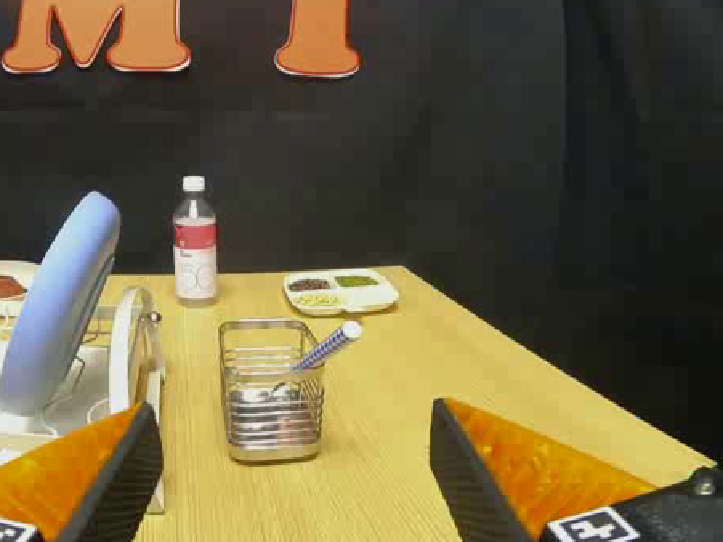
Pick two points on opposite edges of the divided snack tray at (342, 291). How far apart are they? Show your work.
Physical span ≈ 15.1 cm
Edges: (286, 296), (397, 289)
Apparent span = √((397 − 286)² + (296 − 289)²) = 111 px
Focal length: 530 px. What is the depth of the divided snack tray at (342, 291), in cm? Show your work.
Distance from the camera = focal length × physical span ÷ apparent span = 530 × 15.1 ÷ 111 = 72.1 cm
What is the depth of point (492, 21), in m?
0.900
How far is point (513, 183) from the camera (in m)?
0.928
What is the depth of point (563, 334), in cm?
92.4
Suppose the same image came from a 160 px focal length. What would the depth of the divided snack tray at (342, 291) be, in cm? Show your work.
Distance from the camera = focal length × physical span ÷ apparent span = 160 × 15.1 ÷ 111 = 21.8 cm
